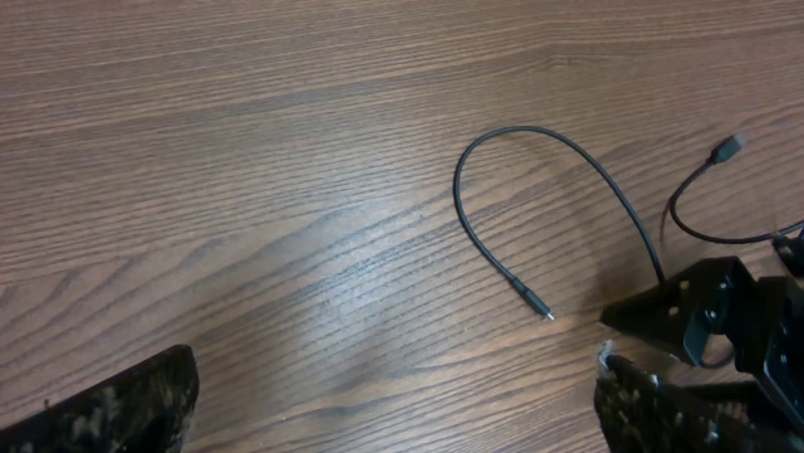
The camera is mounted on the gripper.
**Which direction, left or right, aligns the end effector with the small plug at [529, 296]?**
From what I can see, right.

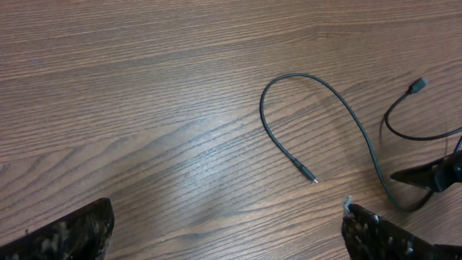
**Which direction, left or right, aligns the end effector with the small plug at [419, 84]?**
From what I can see, right.

